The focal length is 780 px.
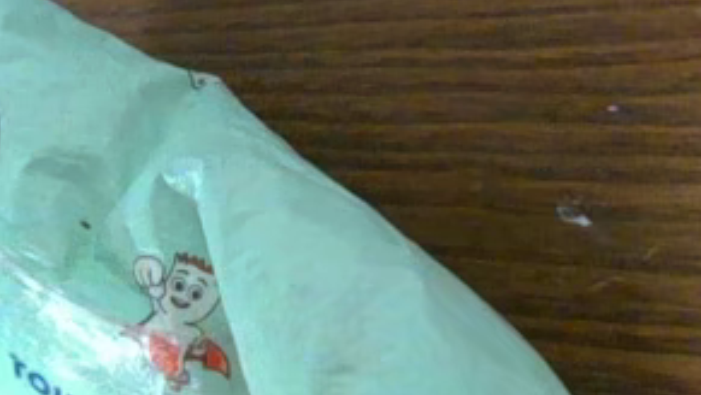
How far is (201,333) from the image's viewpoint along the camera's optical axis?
8.8 centimetres

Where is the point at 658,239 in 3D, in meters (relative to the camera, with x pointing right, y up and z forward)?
(0.038, -0.005, 0.095)

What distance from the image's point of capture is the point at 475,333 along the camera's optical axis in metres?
0.074

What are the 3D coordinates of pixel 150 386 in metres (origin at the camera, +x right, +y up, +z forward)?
(-0.024, -0.022, 0.092)

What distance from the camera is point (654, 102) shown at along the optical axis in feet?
0.308

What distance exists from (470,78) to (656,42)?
24mm

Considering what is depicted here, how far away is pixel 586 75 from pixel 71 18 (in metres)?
0.066

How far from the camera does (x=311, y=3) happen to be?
116 mm

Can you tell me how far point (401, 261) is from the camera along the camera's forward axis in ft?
0.256

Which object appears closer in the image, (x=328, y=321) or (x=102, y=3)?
(x=328, y=321)

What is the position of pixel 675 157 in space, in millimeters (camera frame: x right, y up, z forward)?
(39, 5, 93)

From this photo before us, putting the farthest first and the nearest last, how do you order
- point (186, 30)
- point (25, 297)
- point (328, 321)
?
point (186, 30) → point (25, 297) → point (328, 321)

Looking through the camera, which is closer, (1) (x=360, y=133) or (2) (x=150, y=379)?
(2) (x=150, y=379)

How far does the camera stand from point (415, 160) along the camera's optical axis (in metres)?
0.110

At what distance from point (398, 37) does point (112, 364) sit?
57 mm

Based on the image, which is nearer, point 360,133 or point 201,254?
point 201,254

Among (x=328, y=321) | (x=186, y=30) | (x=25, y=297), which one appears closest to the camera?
(x=328, y=321)

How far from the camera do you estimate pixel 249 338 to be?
0.076 m

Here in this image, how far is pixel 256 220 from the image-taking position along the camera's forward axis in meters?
0.082

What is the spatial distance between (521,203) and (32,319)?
64mm

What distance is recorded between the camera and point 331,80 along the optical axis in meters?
0.116

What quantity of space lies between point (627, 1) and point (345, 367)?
0.185 feet
